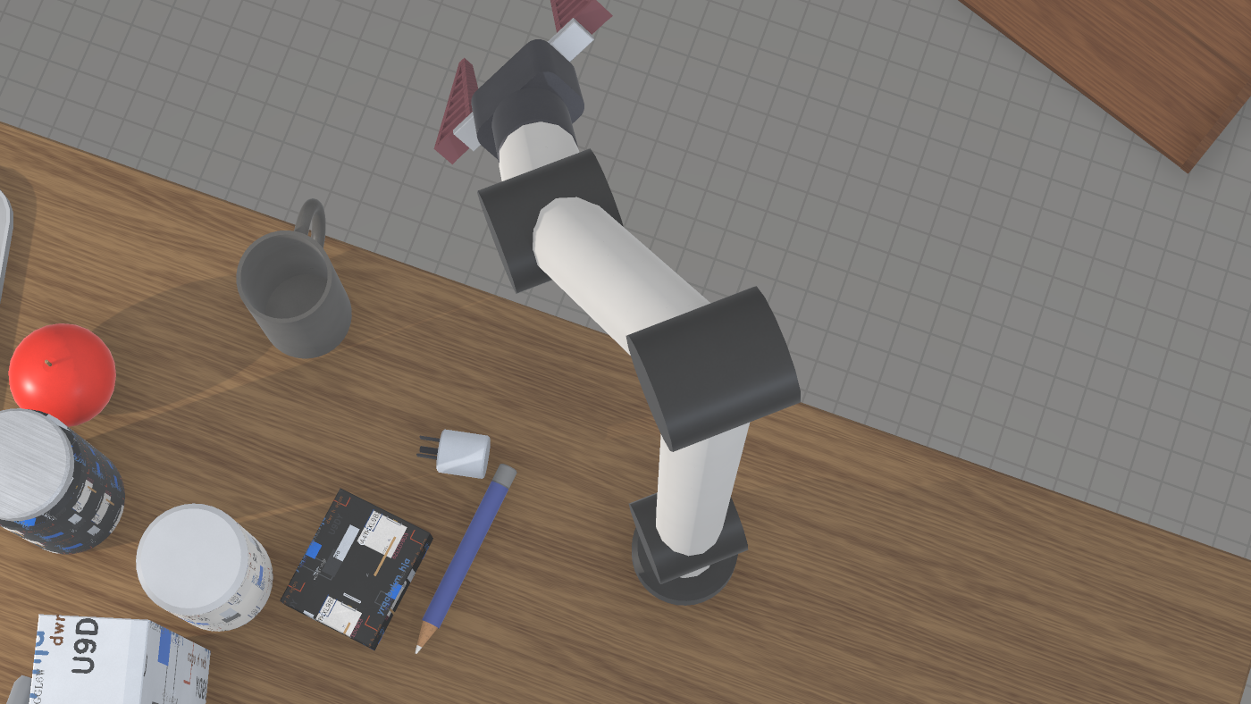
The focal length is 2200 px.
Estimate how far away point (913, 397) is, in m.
2.406
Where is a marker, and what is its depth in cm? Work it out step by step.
Pixel: (465, 553)
Edge pixels: (415, 653), (509, 466)
Span in pixels = sqrt((509 - 415)^2 + (653 - 466)^2) = 209 px
True span: about 14.6 cm
Depth = focal length * true span / span in pixels = 2200 * 14.6 / 209 = 153.7 cm
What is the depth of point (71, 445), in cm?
143.2
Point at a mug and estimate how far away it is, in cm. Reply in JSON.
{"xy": [296, 286], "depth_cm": 159.5}
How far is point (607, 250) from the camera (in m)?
1.040
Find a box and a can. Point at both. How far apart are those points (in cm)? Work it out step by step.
Box: pixel (356, 569), depth: about 152.3 cm
Can: pixel (204, 567), depth: about 144.2 cm
Offset in the image plane: about 9.1 cm
Depth offset = 152.3 - 144.2 = 8.1 cm
Straight-line distance = sqrt(offset in the image plane^2 + depth offset^2) = sqrt(9.1^2 + 8.1^2) = 12.2 cm
